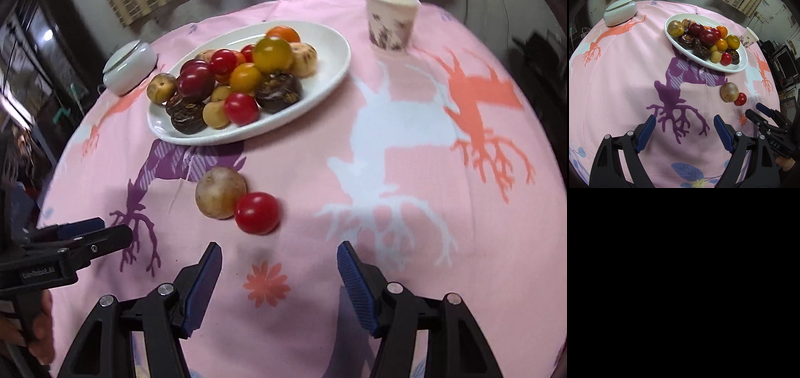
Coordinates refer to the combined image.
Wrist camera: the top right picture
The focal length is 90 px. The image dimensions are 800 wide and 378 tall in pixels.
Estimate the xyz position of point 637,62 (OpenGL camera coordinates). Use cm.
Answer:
(-9.3, 5.8, -15.3)

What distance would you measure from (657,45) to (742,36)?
33.0 centimetres

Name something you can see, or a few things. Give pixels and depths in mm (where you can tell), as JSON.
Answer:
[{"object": "white lidded bowl", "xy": [620, 12]}, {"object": "red tomato", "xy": [740, 99], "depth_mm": 164}, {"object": "white plate", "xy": [739, 67], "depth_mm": 185}, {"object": "paper cup", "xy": [749, 36], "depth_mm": 220}, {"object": "tan round fruit", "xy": [729, 94], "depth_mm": 153}]

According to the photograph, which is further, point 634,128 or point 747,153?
point 747,153

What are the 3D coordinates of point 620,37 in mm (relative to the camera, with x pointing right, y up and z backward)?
(-173, 148, -160)

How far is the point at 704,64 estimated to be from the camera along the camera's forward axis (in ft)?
0.50

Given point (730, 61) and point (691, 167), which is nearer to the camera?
point (691, 167)

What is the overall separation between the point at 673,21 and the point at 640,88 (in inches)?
5.95

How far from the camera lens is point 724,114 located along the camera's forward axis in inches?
6.45

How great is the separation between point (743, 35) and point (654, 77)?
36.5cm

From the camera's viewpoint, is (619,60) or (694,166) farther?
(619,60)

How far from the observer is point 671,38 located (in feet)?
0.49

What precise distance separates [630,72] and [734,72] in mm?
210

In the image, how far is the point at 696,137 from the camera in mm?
138

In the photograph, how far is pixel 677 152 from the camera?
0.12 meters

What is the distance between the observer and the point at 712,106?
163 mm

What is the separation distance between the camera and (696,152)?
12.9cm

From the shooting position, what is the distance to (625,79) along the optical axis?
5.40 inches
